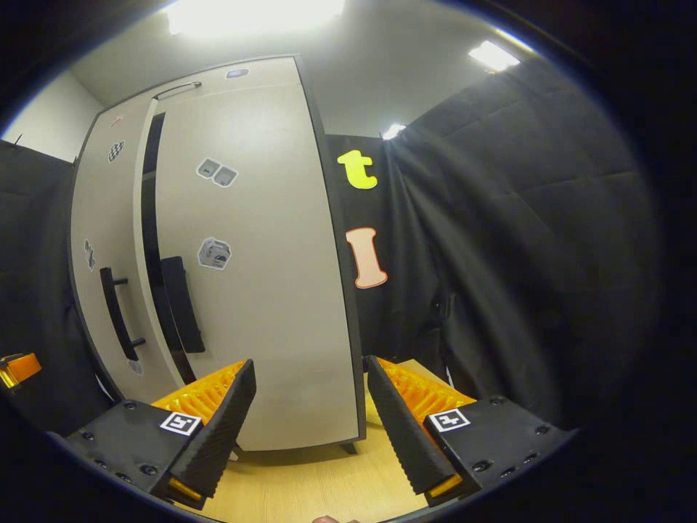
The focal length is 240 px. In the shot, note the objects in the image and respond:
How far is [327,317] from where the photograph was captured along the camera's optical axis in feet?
1.031

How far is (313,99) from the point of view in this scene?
0.311 m

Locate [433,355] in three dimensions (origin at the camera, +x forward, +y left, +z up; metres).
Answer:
(1.051, -0.454, -0.535)

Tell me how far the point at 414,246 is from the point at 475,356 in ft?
2.233

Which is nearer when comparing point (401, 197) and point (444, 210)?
point (444, 210)

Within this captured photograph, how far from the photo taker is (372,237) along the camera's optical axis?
1134mm

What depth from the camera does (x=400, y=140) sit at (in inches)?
47.80

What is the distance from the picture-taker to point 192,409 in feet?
0.209

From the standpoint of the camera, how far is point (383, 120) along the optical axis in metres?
1.401

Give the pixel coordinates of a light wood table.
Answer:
[316,484]

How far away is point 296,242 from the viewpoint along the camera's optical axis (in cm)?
29.3

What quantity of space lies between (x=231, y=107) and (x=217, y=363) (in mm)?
429

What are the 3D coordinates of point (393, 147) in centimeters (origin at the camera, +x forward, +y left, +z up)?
(128.4, -31.3, 80.2)

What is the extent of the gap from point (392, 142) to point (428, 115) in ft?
1.245

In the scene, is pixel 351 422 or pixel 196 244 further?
pixel 351 422

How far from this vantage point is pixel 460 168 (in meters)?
0.869

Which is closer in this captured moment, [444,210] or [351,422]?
[351,422]

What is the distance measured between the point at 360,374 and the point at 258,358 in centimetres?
17.0
